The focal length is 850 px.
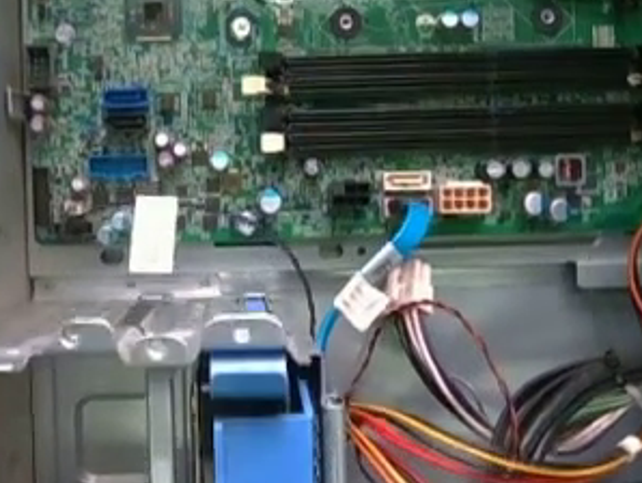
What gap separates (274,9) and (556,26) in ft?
0.343

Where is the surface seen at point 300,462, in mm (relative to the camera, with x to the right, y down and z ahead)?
(-5, 46, 180)

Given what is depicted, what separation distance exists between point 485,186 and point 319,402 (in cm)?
14.7

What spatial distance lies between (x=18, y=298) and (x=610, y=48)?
0.233 m

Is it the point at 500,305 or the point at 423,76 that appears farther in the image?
the point at 500,305

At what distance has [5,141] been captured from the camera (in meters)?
0.283

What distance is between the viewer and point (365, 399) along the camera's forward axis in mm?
332

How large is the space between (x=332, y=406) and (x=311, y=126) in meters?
0.141

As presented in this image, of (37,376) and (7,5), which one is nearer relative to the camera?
(7,5)

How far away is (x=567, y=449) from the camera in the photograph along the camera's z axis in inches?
12.66

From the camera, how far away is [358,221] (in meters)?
0.319

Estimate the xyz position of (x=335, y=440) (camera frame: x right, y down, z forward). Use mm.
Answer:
(3, 44, 191)

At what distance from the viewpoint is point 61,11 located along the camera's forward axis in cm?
30.4

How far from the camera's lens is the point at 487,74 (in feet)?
1.040

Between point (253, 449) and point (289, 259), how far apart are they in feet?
0.492

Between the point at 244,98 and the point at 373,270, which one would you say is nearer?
the point at 373,270

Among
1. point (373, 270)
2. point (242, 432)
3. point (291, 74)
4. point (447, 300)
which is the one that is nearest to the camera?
point (242, 432)

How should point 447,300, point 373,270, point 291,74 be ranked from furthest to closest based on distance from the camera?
1. point 447,300
2. point 291,74
3. point 373,270

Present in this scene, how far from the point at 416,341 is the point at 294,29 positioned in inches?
4.81

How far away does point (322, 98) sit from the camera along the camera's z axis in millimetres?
311

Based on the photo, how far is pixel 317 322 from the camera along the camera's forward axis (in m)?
0.327

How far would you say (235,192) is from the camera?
314 millimetres

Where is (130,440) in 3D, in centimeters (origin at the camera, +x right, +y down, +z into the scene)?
(-7.4, 7.8, 32.8)
